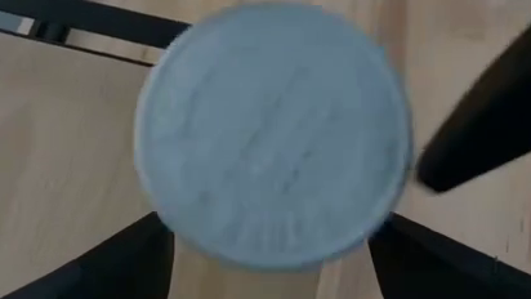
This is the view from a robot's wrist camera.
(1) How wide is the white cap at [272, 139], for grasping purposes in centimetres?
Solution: 4.3cm
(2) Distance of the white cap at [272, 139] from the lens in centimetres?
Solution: 6.6cm
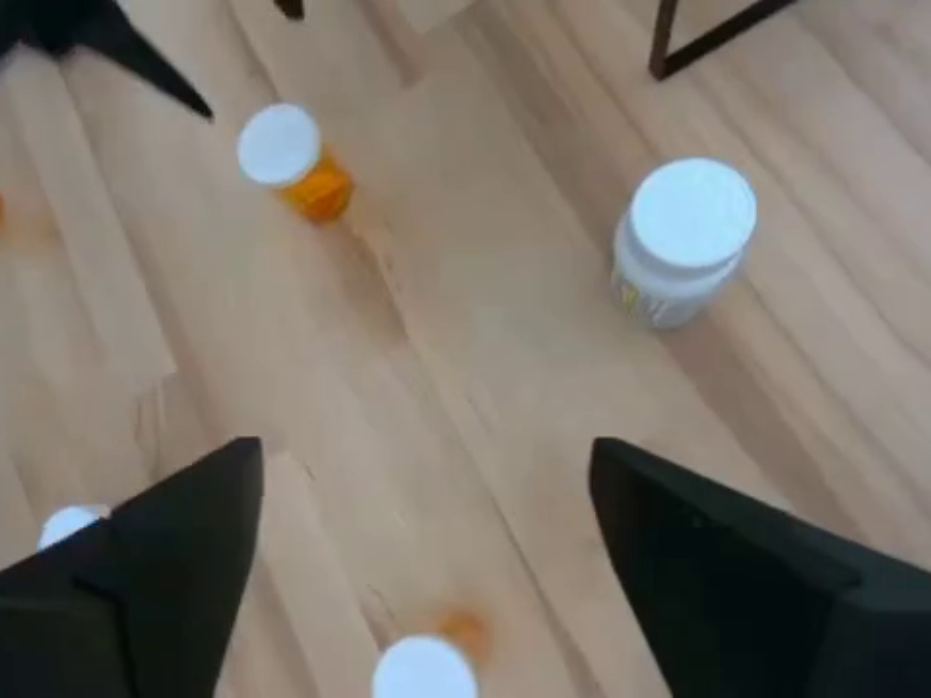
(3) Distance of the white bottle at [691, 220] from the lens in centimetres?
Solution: 23.4cm
